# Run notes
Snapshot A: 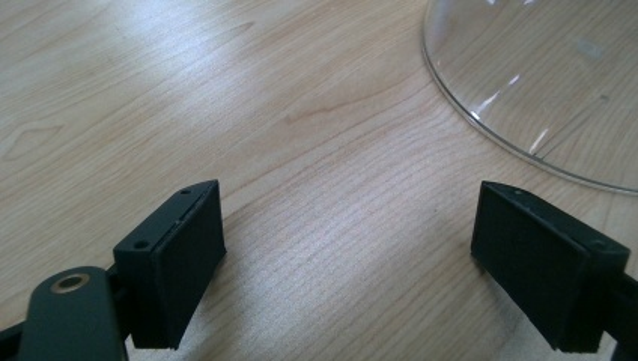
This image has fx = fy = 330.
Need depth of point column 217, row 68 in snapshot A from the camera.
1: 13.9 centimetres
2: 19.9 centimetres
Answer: 1
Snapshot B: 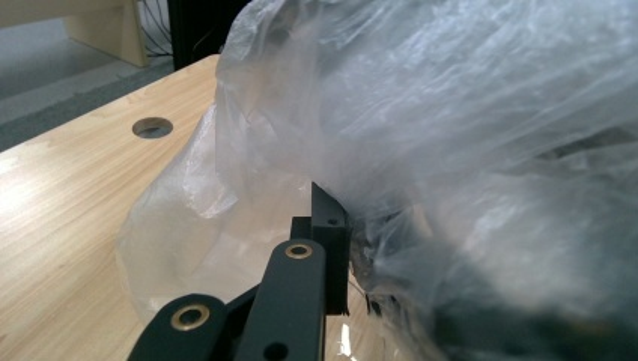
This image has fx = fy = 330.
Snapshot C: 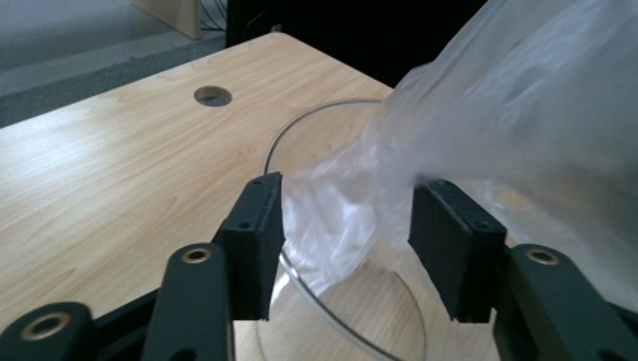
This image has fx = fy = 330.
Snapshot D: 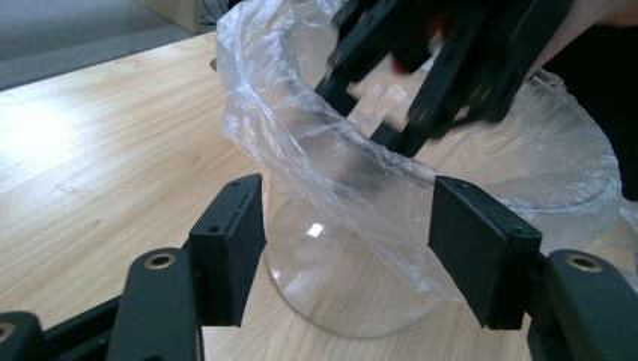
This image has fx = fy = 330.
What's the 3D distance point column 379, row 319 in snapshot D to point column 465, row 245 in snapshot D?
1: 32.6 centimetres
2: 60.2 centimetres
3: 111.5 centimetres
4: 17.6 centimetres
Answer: 4
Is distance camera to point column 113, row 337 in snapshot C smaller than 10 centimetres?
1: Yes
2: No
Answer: 1
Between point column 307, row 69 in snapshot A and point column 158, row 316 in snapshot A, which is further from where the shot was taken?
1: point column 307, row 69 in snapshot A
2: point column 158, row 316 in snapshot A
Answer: 1
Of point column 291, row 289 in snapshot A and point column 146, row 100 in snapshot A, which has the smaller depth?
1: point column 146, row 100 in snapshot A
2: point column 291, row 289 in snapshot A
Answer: 2
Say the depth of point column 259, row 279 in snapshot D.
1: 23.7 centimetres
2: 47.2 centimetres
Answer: 1
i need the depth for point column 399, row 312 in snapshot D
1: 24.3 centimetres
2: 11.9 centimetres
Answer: 1
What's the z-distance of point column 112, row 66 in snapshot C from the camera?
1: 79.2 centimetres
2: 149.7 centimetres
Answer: 2
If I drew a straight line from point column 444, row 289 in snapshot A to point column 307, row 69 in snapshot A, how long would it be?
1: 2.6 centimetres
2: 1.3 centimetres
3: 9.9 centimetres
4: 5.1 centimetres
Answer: 3
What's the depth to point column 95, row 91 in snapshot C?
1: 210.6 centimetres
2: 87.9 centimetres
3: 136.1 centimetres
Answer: 3
